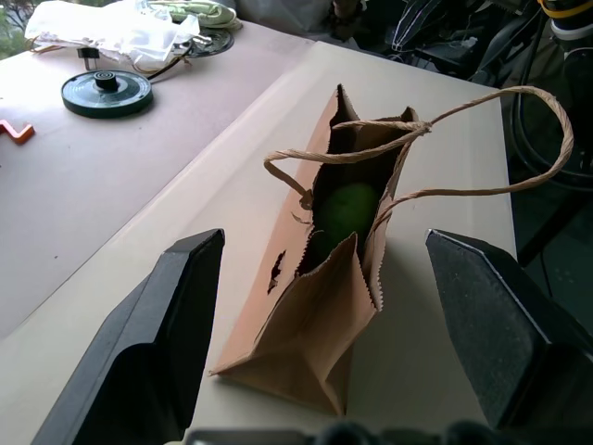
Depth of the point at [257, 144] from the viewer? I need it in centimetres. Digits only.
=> 47.4
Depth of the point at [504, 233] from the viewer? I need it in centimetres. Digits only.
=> 40.2
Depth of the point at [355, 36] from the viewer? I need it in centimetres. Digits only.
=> 101.5
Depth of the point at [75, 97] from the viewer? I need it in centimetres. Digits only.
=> 46.9
